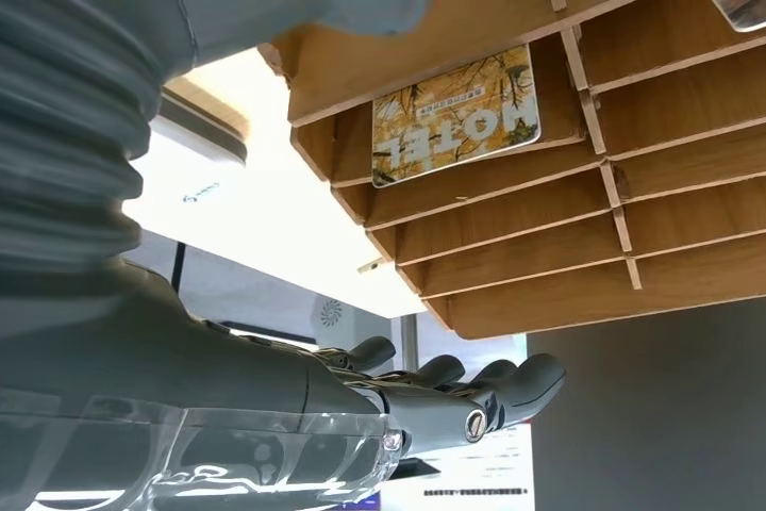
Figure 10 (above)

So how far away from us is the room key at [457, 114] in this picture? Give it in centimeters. Depth: 13.9 centimeters.
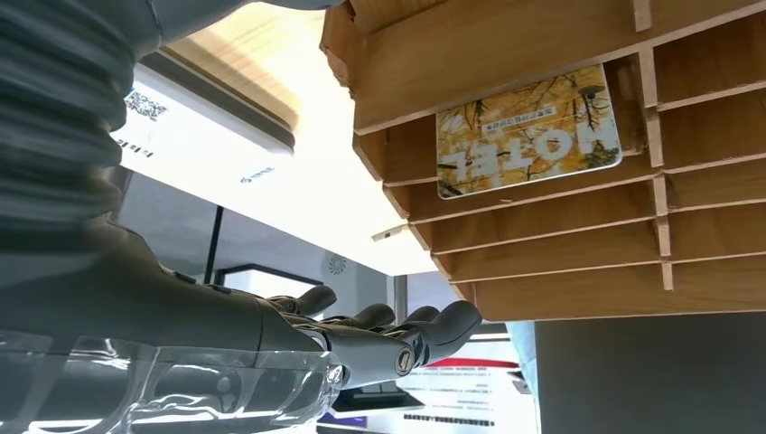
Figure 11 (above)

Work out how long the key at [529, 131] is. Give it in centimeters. close to 5.4 centimeters
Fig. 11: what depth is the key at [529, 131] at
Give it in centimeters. The key at [529, 131] sits about 12.2 centimeters away.
